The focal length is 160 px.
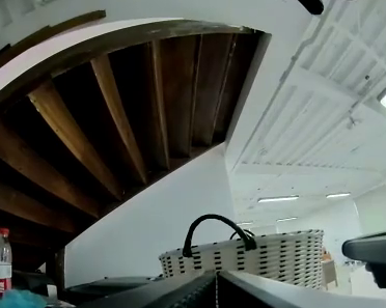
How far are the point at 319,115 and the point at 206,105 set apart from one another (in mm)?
1476

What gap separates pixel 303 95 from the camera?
146.8 centimetres

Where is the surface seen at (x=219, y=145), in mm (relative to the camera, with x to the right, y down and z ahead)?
(312, -104, 1882)

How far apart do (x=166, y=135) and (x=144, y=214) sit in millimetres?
771

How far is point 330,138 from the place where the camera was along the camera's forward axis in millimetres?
1958

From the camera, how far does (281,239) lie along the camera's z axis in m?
0.22

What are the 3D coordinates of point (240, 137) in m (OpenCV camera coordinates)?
(0.505, -0.192, 1.679)

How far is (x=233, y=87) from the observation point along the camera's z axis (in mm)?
1379

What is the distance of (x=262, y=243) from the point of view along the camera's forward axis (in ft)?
0.71

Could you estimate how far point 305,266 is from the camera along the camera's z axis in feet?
0.67

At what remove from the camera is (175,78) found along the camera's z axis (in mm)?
1011

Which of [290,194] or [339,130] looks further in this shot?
[290,194]

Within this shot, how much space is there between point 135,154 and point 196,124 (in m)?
0.65

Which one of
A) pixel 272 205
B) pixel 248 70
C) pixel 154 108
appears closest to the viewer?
pixel 154 108

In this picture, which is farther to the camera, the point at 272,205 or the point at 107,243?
the point at 272,205

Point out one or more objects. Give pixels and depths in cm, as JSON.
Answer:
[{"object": "wooden staircase", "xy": [93, 122], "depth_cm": 85.3}]

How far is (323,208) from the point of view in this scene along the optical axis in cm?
438.2

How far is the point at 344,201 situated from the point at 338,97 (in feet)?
17.27
